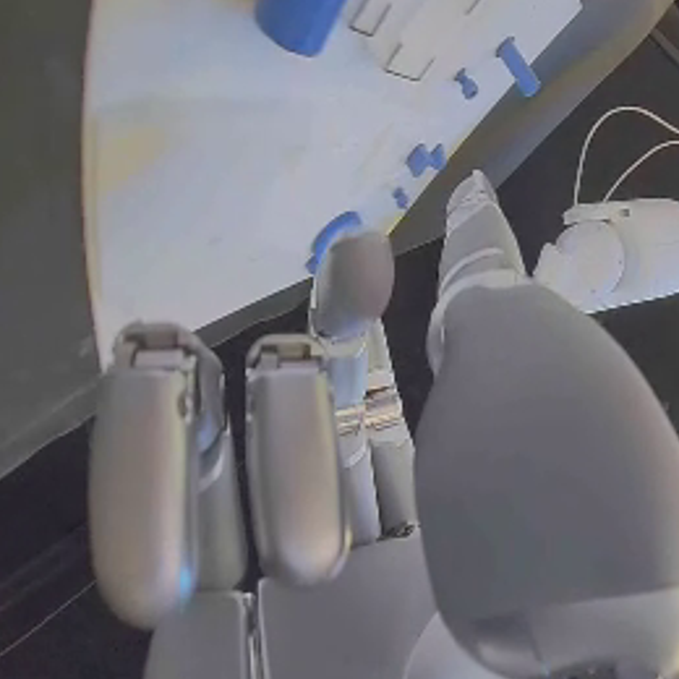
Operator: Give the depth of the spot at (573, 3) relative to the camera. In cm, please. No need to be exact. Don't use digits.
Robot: twenty-three centimetres
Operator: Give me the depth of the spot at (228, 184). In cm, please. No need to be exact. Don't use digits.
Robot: twenty-two centimetres
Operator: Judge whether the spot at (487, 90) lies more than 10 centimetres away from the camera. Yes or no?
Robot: yes
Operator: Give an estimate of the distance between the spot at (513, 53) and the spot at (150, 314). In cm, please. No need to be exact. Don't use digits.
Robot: thirty-five centimetres
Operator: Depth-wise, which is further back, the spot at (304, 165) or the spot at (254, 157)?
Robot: the spot at (304, 165)
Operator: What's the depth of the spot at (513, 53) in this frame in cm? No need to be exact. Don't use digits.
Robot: twenty-three centimetres
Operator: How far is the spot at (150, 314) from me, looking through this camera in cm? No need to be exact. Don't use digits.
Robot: twenty-eight centimetres
